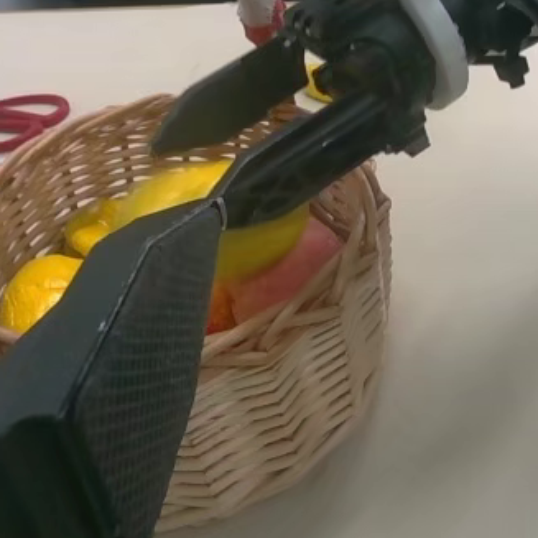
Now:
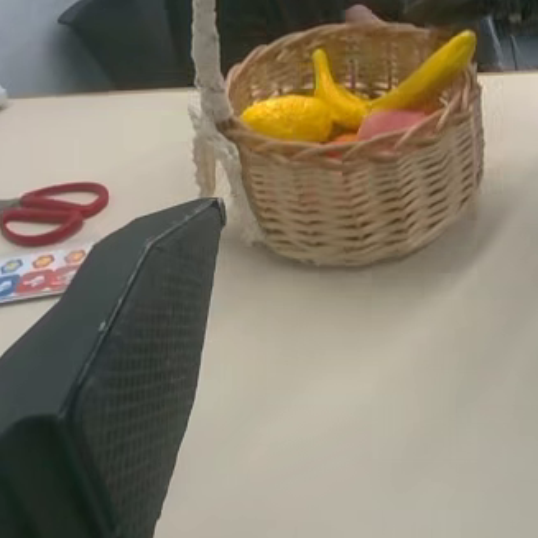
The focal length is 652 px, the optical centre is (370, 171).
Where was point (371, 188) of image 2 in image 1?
moved
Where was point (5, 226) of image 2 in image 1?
out of view
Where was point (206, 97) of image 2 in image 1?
moved
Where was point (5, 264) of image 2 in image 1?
out of view
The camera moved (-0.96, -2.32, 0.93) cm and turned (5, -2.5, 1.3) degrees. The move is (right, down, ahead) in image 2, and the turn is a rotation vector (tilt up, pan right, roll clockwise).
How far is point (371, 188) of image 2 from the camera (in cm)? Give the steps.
Match in image 1: it moved, so can't triangulate
Depth ≈ 41.0 cm
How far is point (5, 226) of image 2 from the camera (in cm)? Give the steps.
Match in image 1: out of view, so can't triangulate
Depth ≈ 55.9 cm
